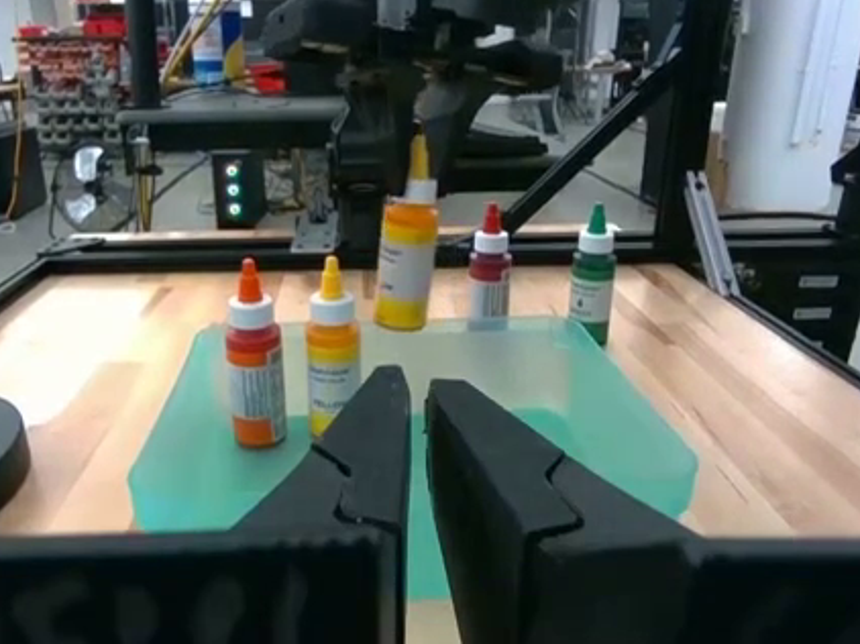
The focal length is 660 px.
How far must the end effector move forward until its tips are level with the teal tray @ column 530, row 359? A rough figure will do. Approx. 36 centimeters.
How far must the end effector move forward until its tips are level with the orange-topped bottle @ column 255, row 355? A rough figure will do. Approx. 29 centimeters.
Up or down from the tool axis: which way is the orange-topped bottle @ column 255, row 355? The gripper should go down.
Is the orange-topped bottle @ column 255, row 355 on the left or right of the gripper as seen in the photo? The orange-topped bottle @ column 255, row 355? left.
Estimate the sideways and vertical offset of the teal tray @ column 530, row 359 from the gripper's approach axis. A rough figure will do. Shift 12 centimeters right and 17 centimeters down.
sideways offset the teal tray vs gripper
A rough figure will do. For the teal tray: 12 centimeters right.
